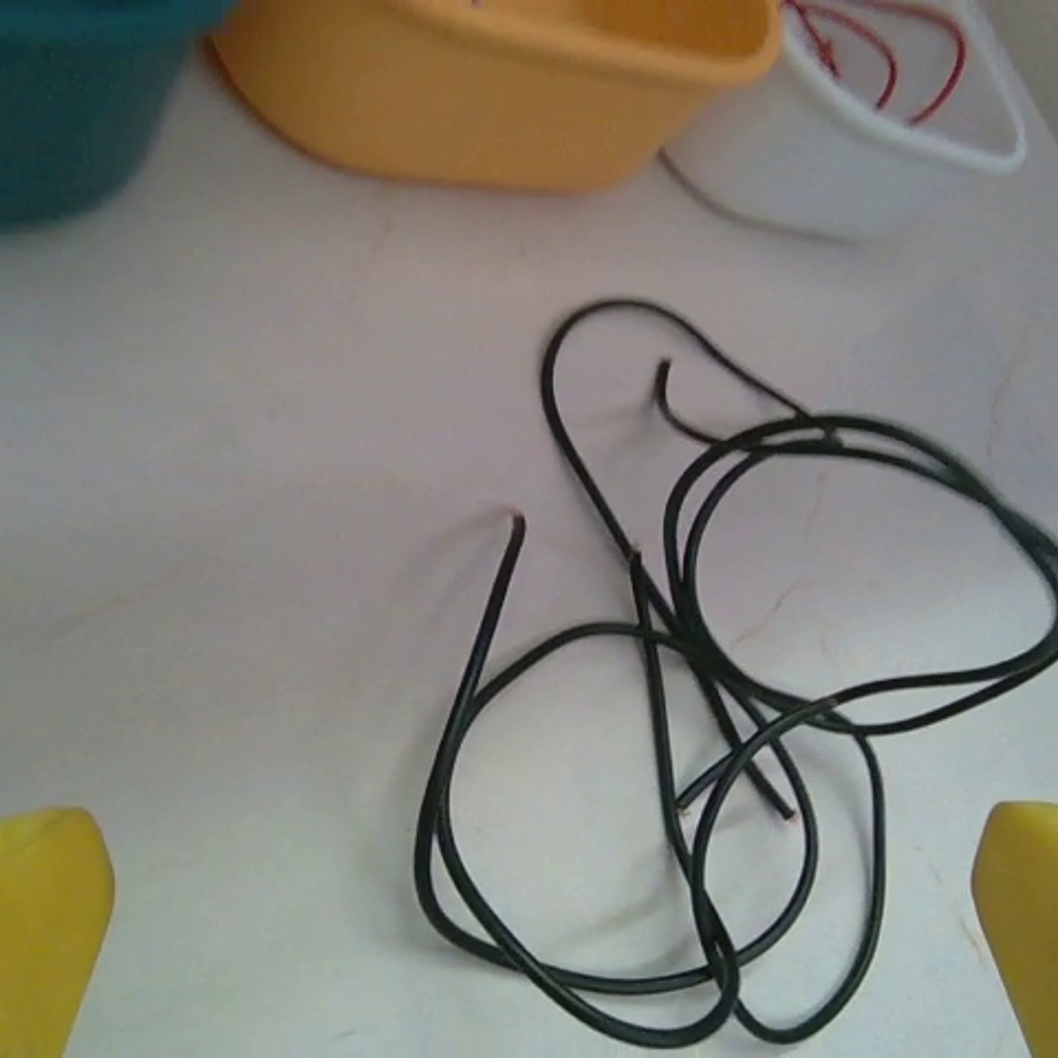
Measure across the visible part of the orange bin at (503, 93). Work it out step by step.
Physical size ≈ 12.3 cm
Edge pixels: (241, 94), (715, 94)
Apparent size = 715 - 241 = 474 px
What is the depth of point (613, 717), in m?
0.210
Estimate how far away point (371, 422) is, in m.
0.206
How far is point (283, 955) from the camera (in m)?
0.153
